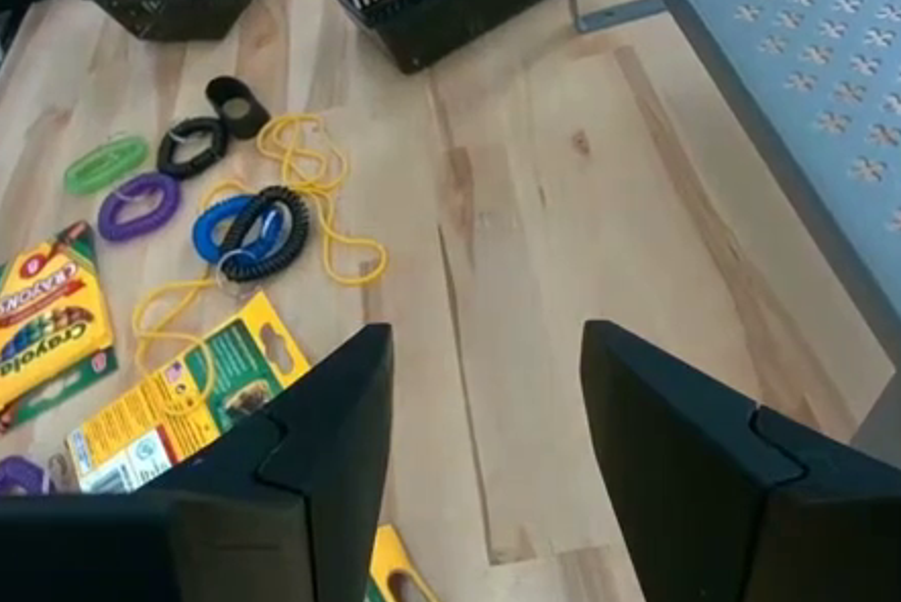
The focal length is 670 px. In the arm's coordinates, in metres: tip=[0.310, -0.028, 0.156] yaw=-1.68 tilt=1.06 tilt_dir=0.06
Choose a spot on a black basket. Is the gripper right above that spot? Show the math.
Black basket: at (412, 15)
Spot straight below the gripper: (602, 583)
Error right in the image ≈ -0.061 m
Error up in the image ≈ 0.295 m
Image right, in the arm's axes = (cos(yaw), sin(yaw)) = (cos(-1.68), sin(-1.68)) = (-0.109, -0.994)
Image up, in the arm's axes = (-sin(yaw), cos(yaw)) = (0.994, -0.109)
Move = error right · image right + error up · image up = -0.061 · (-0.109, -0.994) + 0.295 · (0.994, -0.109) = (0.300, 0.028) m
Target = tip + move = (0.310, -0.028) + (0.300, 0.028) = (0.610, 0.000) m
Length of the move = √(0.300² + 0.028²) = 0.301 m
Lined up (within 0.02 m)? 0.301 ≥ 0.02, so no
